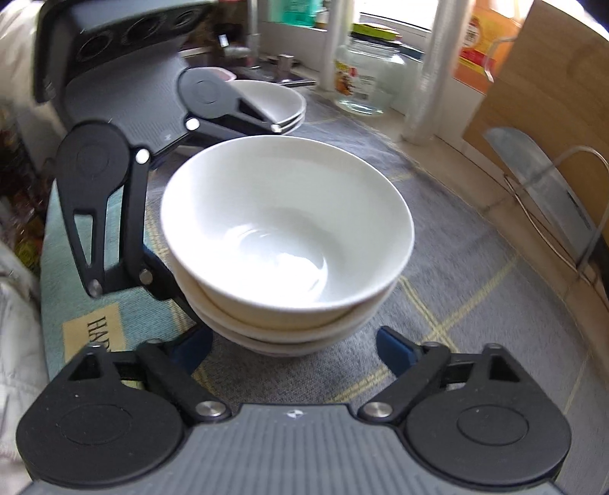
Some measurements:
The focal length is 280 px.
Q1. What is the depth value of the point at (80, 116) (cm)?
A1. 10.0 centimeters

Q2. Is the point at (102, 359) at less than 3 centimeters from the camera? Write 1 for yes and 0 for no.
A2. 0

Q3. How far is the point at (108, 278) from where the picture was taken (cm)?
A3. 11.9 centimeters

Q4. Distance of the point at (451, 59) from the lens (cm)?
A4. 25.4 centimeters

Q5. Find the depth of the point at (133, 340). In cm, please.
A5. 16.4 centimeters

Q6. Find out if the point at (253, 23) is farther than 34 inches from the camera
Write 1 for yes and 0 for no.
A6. 0

